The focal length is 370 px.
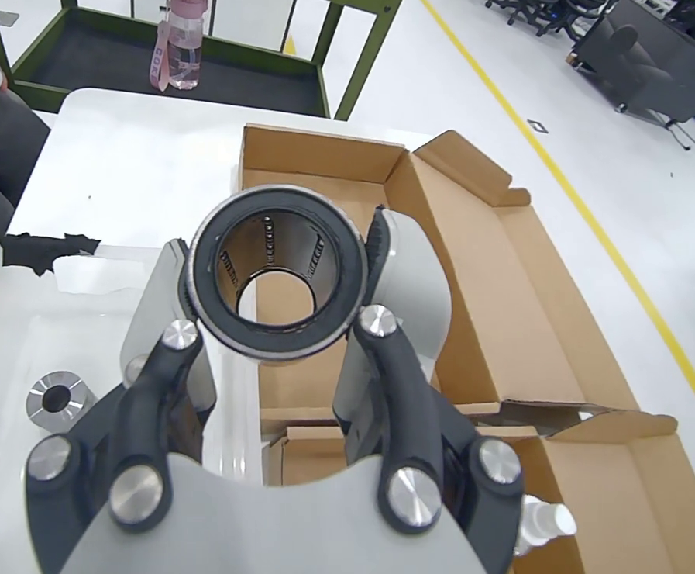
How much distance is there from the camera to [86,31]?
2.459 ft

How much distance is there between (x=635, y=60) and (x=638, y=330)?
7.911ft

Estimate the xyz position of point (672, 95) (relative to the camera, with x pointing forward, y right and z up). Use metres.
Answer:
(2.825, 2.491, 1.444)

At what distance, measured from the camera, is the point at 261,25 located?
169.5 cm

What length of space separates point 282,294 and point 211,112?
0.31 metres

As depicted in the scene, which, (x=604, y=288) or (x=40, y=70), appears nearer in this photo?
(x=40, y=70)

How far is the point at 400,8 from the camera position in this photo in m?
2.76

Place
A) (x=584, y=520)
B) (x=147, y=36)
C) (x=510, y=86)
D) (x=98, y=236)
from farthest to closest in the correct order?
(x=510, y=86)
(x=147, y=36)
(x=98, y=236)
(x=584, y=520)

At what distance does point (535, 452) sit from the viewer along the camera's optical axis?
0.33m

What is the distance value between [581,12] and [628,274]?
10.904ft

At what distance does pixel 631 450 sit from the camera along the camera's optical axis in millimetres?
448

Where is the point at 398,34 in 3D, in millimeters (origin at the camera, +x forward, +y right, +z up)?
(2439, 365, 1760)

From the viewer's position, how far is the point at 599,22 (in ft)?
9.83

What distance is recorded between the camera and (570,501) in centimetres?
31.7

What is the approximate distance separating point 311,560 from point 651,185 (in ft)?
9.99

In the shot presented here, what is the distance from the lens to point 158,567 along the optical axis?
51 mm

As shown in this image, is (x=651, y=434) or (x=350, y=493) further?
(x=651, y=434)

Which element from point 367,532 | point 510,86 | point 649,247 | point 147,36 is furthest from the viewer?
point 510,86

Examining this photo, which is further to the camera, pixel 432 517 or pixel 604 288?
pixel 604 288

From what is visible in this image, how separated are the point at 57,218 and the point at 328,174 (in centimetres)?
32.3

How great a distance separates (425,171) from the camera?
1.552 feet

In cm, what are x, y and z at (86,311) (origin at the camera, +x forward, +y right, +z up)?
(30.7, -23.5, -2.4)

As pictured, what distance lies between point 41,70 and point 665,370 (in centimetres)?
218.6
